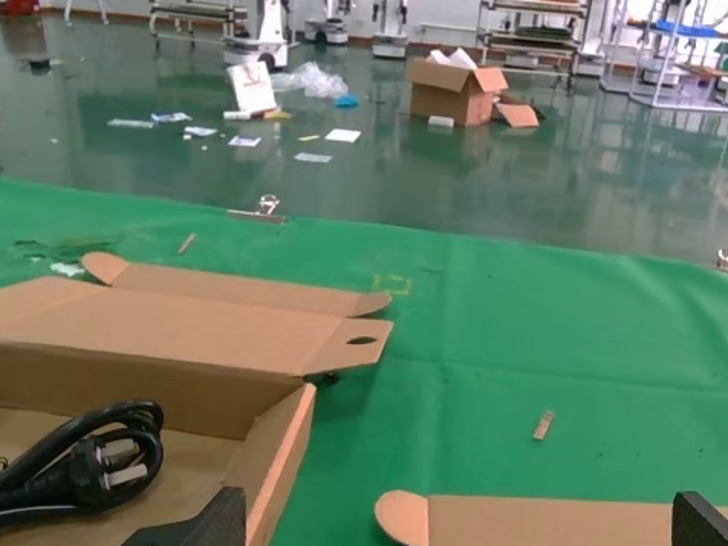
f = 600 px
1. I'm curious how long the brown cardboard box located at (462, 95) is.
572 mm
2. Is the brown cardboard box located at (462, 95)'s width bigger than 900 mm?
No
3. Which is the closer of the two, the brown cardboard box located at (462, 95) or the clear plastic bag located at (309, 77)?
The brown cardboard box
